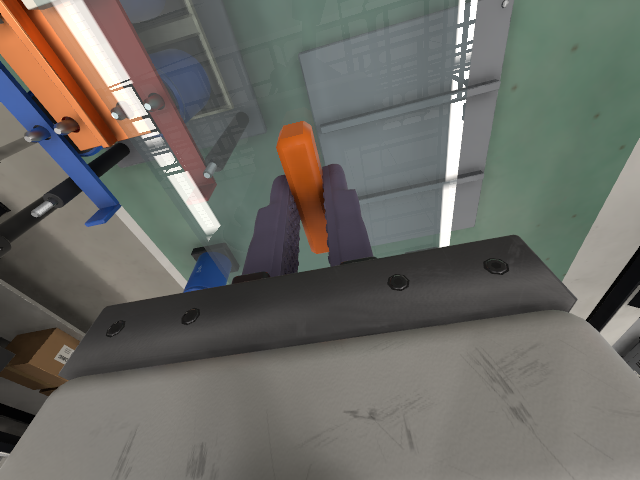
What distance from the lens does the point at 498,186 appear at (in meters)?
0.35

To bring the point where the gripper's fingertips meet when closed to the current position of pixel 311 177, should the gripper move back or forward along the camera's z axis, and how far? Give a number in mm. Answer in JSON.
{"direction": "back", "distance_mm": 25}

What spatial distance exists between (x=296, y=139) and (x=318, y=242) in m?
0.06

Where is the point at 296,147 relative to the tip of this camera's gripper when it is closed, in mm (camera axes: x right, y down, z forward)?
(-5, -9, -35)

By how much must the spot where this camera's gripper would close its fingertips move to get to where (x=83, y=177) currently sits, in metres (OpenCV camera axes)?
(-0.187, -0.021, 0.069)

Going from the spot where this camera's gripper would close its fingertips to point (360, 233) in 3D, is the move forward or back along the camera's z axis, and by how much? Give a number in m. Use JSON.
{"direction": "back", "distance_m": 0.055}

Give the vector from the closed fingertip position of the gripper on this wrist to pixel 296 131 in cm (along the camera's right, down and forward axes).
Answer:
(-0.5, -1.8, -3.1)

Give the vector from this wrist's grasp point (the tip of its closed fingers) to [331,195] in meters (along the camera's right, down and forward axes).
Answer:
(0.010, 0.011, -0.031)

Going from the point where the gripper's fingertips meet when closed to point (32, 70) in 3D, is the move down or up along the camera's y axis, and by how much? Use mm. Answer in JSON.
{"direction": "up", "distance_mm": 77}

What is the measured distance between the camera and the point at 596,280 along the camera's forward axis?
0.48 m

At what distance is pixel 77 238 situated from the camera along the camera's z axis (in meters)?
1.46

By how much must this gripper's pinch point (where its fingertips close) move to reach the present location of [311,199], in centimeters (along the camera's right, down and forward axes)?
(0.1, 1.0, -1.8)

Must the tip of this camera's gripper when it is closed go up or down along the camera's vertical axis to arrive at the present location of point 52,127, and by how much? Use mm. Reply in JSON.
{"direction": "up", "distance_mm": 51}

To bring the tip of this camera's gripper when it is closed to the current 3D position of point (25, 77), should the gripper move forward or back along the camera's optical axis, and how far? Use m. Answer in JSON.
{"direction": "forward", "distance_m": 0.023}

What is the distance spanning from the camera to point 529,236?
0.41 metres

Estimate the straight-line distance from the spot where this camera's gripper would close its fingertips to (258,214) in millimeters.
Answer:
42

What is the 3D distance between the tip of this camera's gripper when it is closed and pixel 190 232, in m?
0.30

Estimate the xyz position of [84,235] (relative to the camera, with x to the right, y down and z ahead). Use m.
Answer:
(-1.271, -0.024, 1.451)
